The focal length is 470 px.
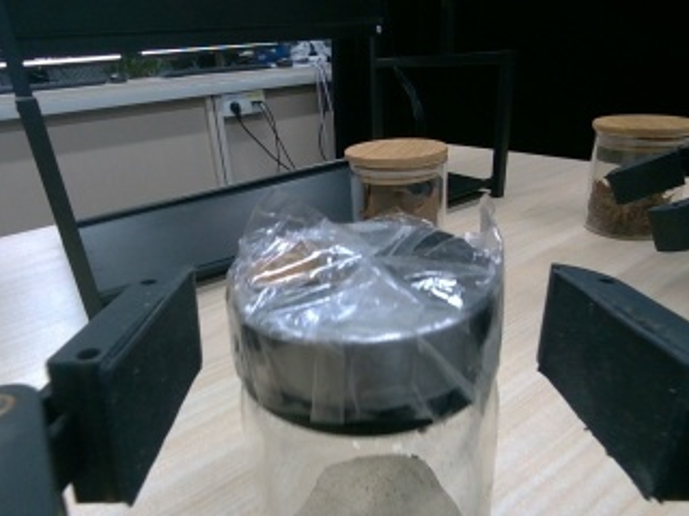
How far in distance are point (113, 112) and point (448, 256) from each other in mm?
1698

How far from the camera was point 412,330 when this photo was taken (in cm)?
7.5

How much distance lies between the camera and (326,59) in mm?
1937

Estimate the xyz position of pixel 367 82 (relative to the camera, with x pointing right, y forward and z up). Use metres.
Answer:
(0.075, 1.570, 0.590)

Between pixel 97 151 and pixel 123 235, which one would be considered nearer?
pixel 123 235

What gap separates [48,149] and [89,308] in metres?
0.098

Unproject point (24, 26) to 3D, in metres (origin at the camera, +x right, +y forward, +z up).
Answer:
(-0.260, 0.370, 0.188)

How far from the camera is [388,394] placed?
0.076 meters

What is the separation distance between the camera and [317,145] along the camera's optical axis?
2.046 m

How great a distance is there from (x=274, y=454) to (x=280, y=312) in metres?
0.031

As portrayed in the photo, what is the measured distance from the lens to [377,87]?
23.32 inches

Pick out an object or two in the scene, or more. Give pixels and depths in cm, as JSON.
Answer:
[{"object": "jar", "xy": [367, 312], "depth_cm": 7.8}]

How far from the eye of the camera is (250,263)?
91 mm

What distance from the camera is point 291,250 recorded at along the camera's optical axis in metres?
0.091

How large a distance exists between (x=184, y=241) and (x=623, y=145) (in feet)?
1.152

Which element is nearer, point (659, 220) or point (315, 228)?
point (315, 228)

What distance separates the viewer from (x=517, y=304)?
0.287 metres

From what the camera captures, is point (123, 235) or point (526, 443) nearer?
point (526, 443)
